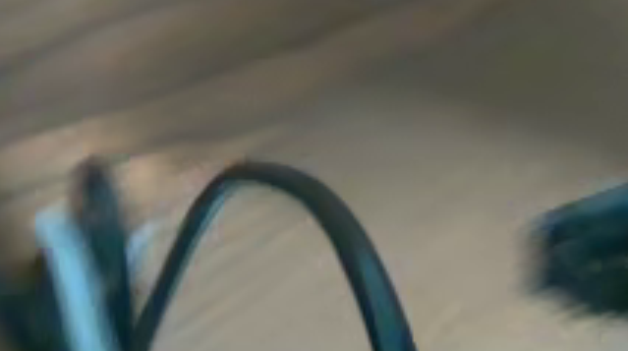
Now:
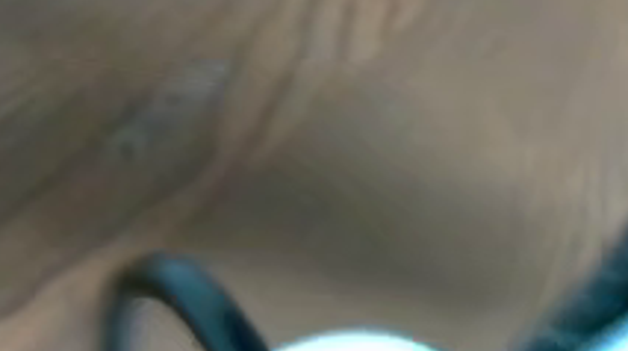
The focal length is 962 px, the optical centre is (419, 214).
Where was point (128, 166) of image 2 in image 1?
out of view
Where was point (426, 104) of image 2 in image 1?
out of view
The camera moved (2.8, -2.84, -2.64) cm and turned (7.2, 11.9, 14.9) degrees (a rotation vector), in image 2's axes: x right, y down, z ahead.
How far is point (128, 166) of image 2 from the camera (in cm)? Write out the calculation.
Match in image 1: out of view, so can't triangulate
Depth by eye ≈ 38.7 cm
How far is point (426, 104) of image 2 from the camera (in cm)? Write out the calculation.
Match in image 1: out of view, so can't triangulate
Depth by eye ≈ 52.8 cm
